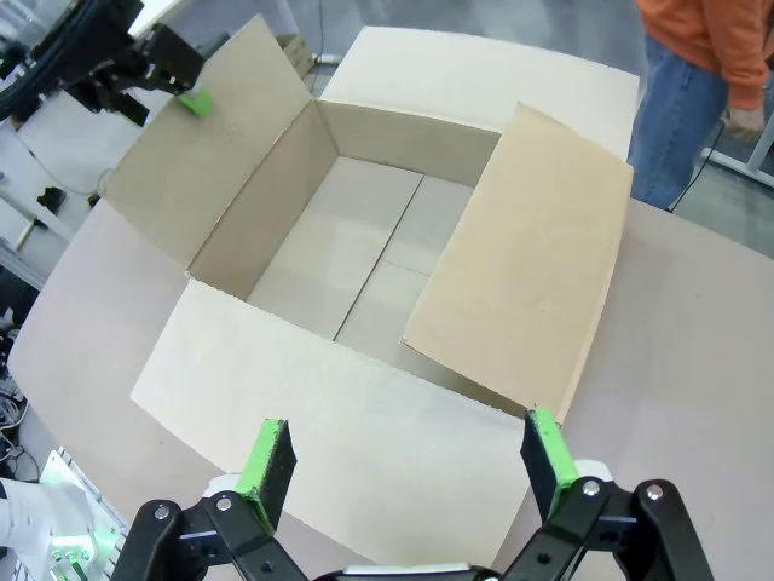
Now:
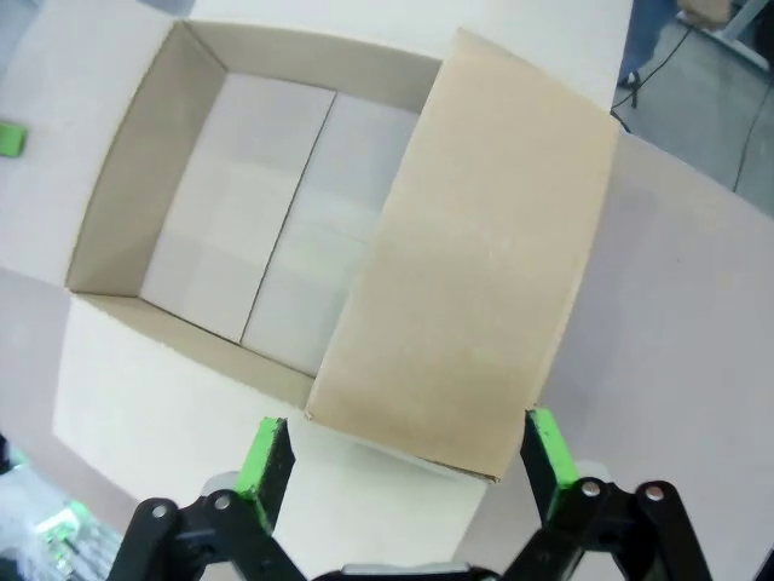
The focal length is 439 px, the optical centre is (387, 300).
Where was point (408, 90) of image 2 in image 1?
[479, 168]
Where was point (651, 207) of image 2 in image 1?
[670, 256]
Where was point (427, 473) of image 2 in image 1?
[496, 420]
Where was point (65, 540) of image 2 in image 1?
[76, 564]
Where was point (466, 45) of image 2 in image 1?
[521, 114]
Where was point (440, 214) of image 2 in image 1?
[507, 210]
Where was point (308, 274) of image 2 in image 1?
[393, 302]
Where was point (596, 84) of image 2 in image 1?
[612, 146]
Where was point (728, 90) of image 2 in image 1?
[755, 219]
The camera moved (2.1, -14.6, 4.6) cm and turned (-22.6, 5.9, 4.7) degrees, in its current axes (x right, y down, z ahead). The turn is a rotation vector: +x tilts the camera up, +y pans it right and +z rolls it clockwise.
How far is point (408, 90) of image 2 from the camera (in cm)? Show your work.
Same point in image 1: (479, 168)
Lens distortion: too large to triangulate
Depth by eye ≈ 32.7 cm
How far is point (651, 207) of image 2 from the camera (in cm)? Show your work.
Same point in image 1: (670, 256)
Lens distortion: too large to triangulate
Depth by eye ≈ 33.5 cm
